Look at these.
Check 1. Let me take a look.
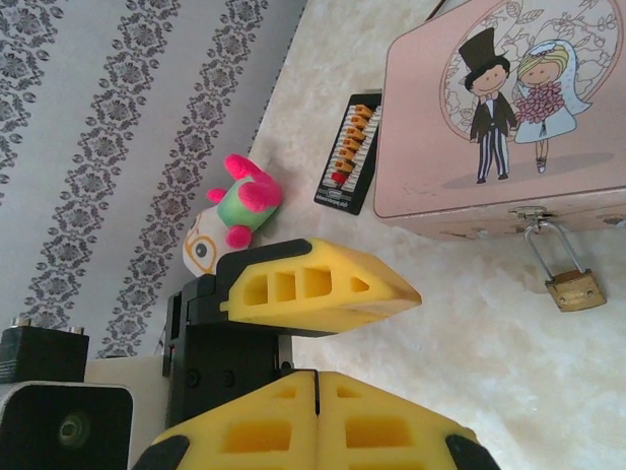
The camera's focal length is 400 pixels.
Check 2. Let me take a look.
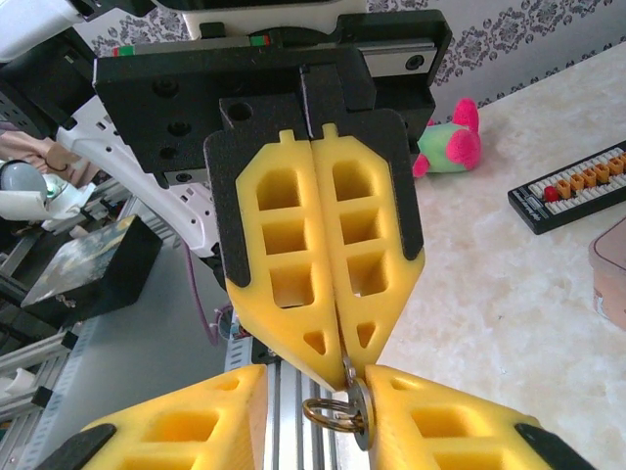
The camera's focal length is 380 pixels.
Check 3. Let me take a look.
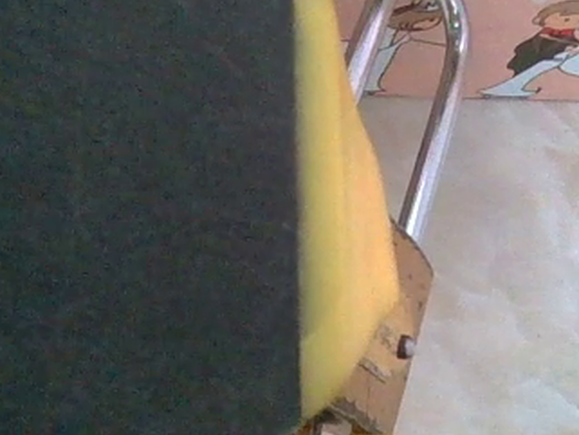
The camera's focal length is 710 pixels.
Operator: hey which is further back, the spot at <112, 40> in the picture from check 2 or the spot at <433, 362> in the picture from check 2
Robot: Probably the spot at <112, 40> in the picture from check 2.
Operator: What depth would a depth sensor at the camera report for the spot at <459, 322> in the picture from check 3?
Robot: It's about 150mm away.
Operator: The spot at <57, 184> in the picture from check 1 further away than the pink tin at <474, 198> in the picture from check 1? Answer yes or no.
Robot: Yes
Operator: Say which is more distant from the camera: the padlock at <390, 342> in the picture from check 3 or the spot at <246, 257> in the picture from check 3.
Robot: The more distant is the padlock at <390, 342> in the picture from check 3.
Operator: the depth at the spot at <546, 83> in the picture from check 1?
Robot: 254mm, roughly.
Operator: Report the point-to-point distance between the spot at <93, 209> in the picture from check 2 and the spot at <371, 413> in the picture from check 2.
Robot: About 1370mm, straight-line.
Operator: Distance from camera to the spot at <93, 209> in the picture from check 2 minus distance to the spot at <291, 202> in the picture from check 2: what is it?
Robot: Looks like 1131mm.
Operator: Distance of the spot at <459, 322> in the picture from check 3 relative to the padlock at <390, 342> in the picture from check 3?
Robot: Roughly 67mm.
